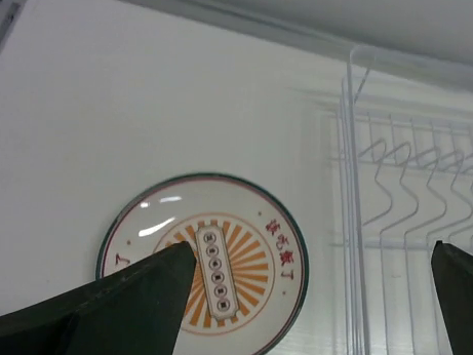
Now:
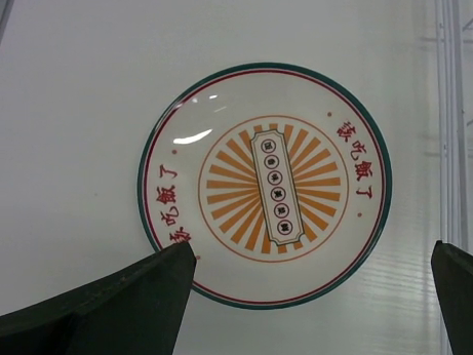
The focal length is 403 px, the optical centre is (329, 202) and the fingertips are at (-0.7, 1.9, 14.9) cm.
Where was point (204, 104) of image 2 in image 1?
[156, 203]
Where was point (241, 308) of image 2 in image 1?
out of view
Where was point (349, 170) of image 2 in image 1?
[275, 258]
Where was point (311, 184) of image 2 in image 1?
[245, 268]
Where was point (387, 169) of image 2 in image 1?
[305, 256]
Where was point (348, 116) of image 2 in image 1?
[274, 215]
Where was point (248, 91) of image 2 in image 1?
[194, 194]
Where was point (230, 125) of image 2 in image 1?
[177, 221]
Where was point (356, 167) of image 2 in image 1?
[280, 255]
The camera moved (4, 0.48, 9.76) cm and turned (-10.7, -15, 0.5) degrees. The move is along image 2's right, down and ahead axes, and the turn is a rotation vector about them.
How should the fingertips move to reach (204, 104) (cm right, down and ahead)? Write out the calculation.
In image 1: (156, 203)
Lens distortion: small
Corrected for the turn = (156, 203) rotated by (10.7, 15, -0.5) degrees = (269, 130)
Disparity in x = 269 - 204 = 65 px
Pixels from centre = 269 - 329 = -60 px
Depth = (focal length * move right - pixels from centre * move ahead) / disparity = (403 * 4 - (-60) * 9.76) / 65 = (1612 - (-585.6)) / 65 = 2197.6 / 65 = 33.8 cm
Right of the camera = (x - centre x) * depth / focal length = (204 - 329) * 33.8 / 403 = -10.5 cm
Down from the camera = (y - centre y) * depth / focal length = (104 - 202) * 33.8 / 403 = -8.2 cm
From the fingertips = (right, down, depth) - fingertips = (-10.5, -8.2, 33.8) - (-0.7, 1.9, 14.9) = (-9.8, -10.1, 18.9) cm
Between the fingers? no
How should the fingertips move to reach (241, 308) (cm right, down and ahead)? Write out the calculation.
In image 1: out of view, so can't triangulate
Estimated depth ~ 30.5 cm
Right of the camera = (x - centre x) * depth / focal length = (241 - 329) * 30.5 / 403 = -6.7 cm
Down from the camera = (y - centre y) * depth / focal length = (308 - 202) * 30.5 / 403 = 8.0 cm
From the fingertips = (right, down, depth) - fingertips = (-6.7, 8.0, 30.5) - (-0.7, 1.9, 14.9) = (-6.0, 6.1, 15.6) cm
Between the fingers? no
